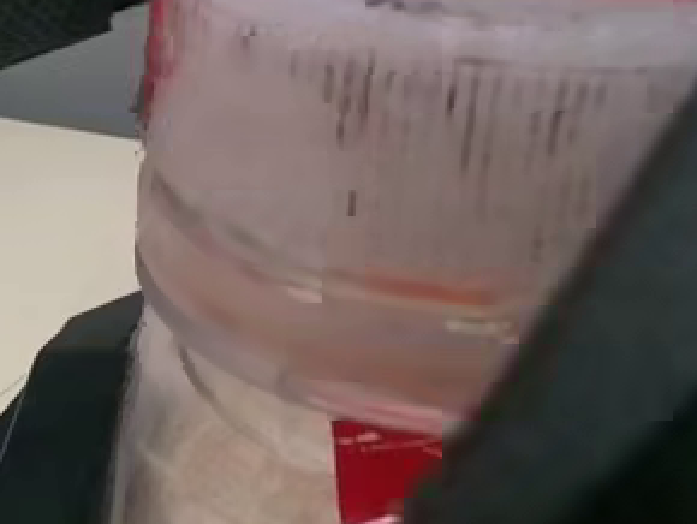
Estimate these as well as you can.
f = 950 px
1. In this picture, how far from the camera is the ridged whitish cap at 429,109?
5.4 centimetres from the camera.
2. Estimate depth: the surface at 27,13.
Looks like 8.5 centimetres.
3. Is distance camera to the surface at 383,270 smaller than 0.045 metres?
No
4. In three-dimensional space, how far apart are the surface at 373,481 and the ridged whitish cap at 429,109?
Just about 2.3 centimetres.
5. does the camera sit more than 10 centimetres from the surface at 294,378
No
